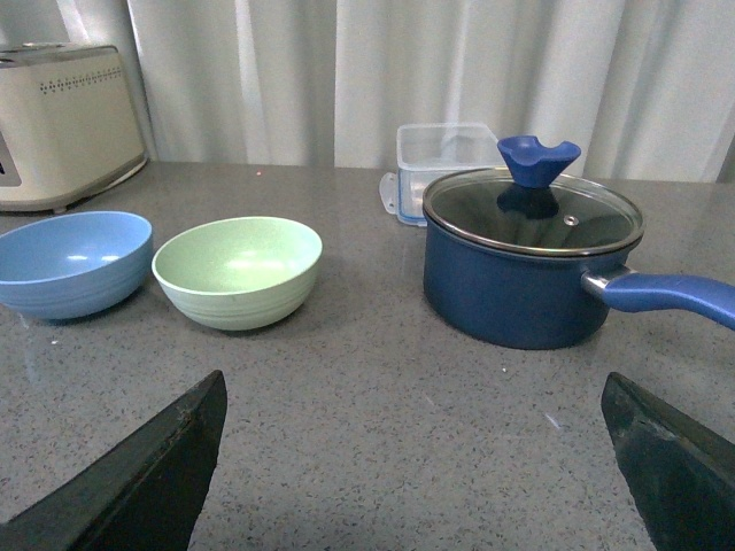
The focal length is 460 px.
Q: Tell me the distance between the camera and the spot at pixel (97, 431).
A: The spot at pixel (97, 431) appears at a camera distance of 28.4 centimeters.
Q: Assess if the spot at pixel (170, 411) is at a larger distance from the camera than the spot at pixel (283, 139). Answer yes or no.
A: No
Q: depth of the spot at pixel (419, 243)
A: The spot at pixel (419, 243) appears at a camera distance of 50.8 centimeters.
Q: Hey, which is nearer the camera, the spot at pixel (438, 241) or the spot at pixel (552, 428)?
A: Of the spot at pixel (438, 241) and the spot at pixel (552, 428), the shallower in depth is the spot at pixel (552, 428).
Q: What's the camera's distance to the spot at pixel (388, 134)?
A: The distance between the lens and the spot at pixel (388, 134) is 73.3 centimeters.
